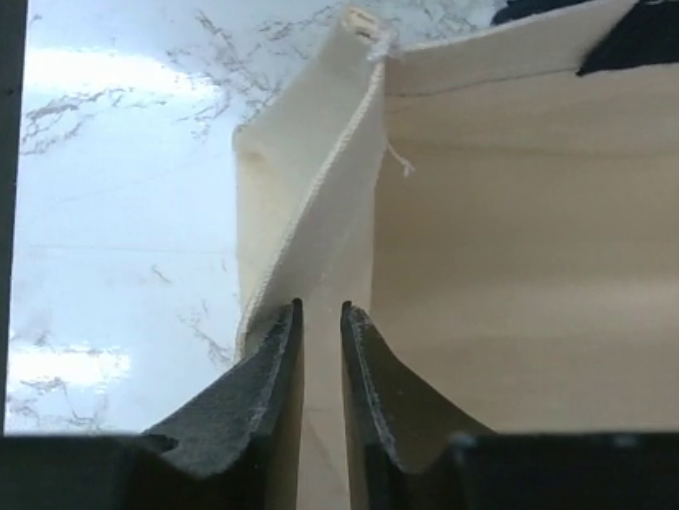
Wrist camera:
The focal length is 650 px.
Q: Give the depth of the surface at column 568, row 232 relative to the camera. [centimetres] Tell me briefly.
A: The surface at column 568, row 232 sits about 40.8cm away.
Q: Estimate how far from the lens the surface at column 291, row 267 is. [centimetres] Tell me briefly.
A: Around 13.7cm.
Q: Which object, the surface at column 191, row 456 or the surface at column 92, row 7, has more distance to the camera? Tell me briefly.
A: The surface at column 92, row 7, by depth.
Q: What distance is the surface at column 36, row 74 from the camera at? [centimetres] Tell me briefly.
A: The surface at column 36, row 74 sits about 34.7cm away.
Q: The surface at column 92, row 7 is how far from the surface at column 291, row 267? [centimetres] Tell me briefly.
A: Best guess: 28.8cm.
Q: Camera distance of the surface at column 286, row 430? [centimetres] Tell me briefly.
A: Close to 10.3cm.
